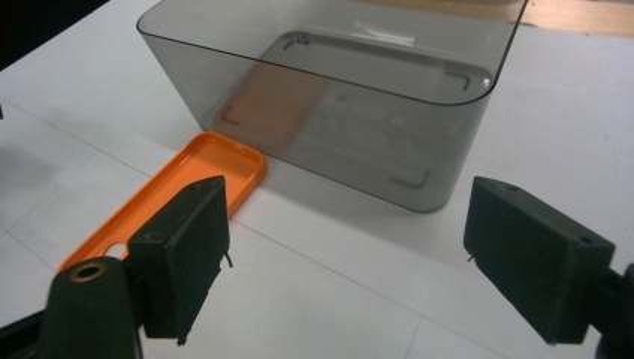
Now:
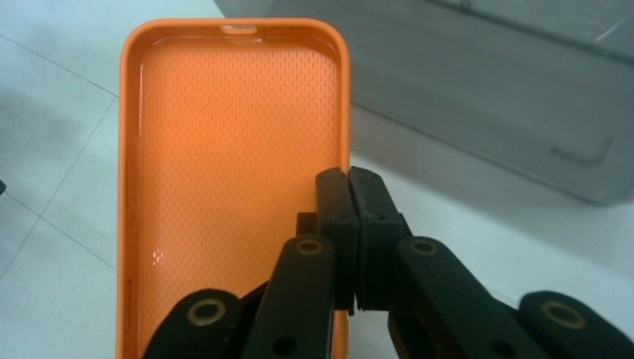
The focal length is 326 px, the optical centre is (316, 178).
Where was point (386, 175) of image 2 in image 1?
[278, 198]
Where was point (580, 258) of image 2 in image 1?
[411, 250]
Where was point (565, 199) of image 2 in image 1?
[401, 211]
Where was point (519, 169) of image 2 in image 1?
[369, 191]
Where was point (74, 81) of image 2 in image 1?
[70, 141]
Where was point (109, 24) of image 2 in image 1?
[108, 108]
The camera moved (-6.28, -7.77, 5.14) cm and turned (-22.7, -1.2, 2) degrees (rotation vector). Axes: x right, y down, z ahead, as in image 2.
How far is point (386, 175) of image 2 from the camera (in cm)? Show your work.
Same point in image 1: (278, 198)
Lens distortion: small
With the camera's turn undone = (278, 198) rotated by (22.7, 1.2, -2) degrees = (281, 66)
Parallax in y = 66 - 175 = -109 px
Pixels from centre = 66 - 178 = -112 px
Depth = (focal length * move down - pixels from centre * move ahead) / parallax = (326 * (-7.77) - (-112) * 5.14) / (-109) = (-2533.02 - (-575.68)) / (-109) = -1957.34 / (-109) = 18.0 cm
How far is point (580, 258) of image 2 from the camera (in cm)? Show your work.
Same point in image 1: (411, 250)
Lens distortion: small
With the camera's turn undone = (411, 250) rotated by (22.7, 1.2, -2) degrees = (418, 116)
Parallax in x = 418 - 580 = -162 px
Pixels from centre = 418 - 316 = 102 px
Depth = (focal length * move right - pixels from centre * move ahead) / parallax = (326 * (-6.28) - 102 * 5.14) / (-162) = (-2047.28 - 524.28) / (-162) = -2571.56 / (-162) = 15.9 cm
